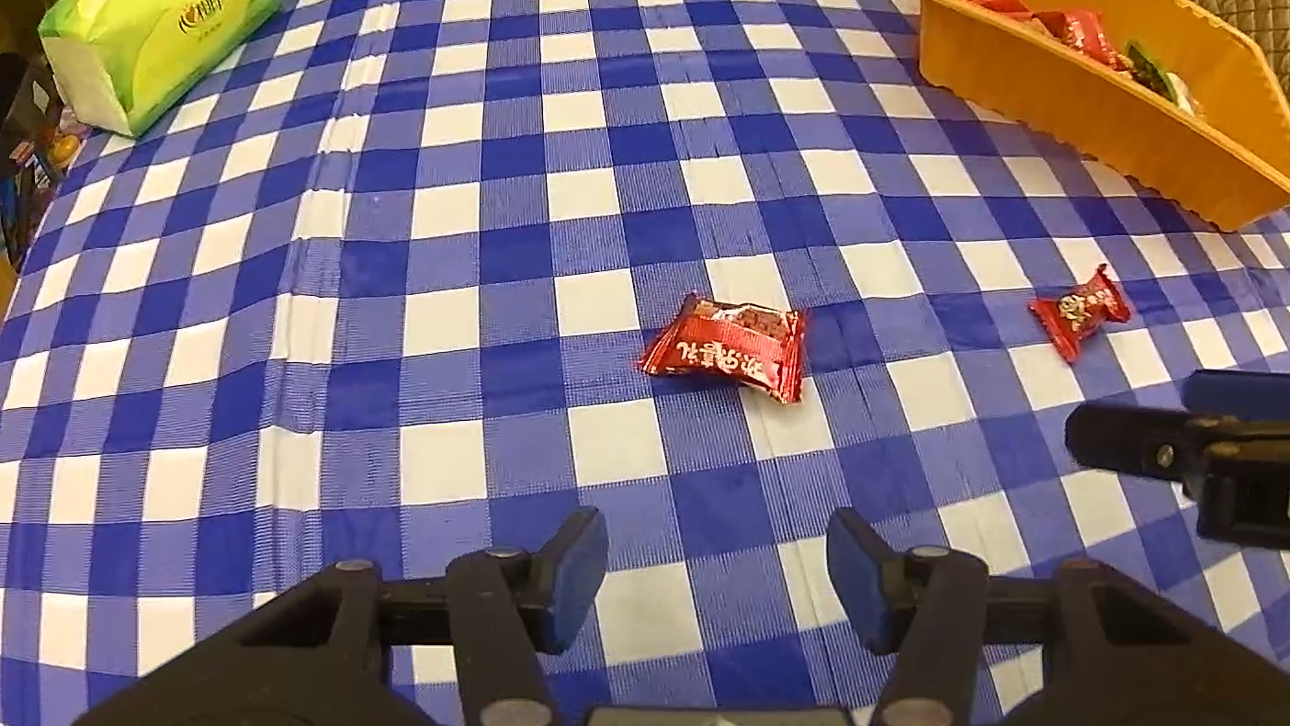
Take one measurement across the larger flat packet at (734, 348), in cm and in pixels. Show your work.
Actual span ≈ 5.0 cm
Edge pixels: (656, 336), (804, 359)
Span in the image = sqrt((804 - 656)^2 + (359 - 336)^2) = 150 px
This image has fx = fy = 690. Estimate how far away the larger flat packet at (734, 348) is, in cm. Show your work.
Distance from the camera = focal length * actual span / span in the image = 690 * 5.0 / 150 = 23.0 cm
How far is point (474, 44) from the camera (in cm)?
32.0
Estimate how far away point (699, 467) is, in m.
0.21
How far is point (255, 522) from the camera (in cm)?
17.8
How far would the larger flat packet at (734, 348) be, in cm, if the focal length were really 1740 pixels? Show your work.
Distance from the camera = focal length * actual span / span in the image = 1740 * 5.0 / 150 = 58.0 cm
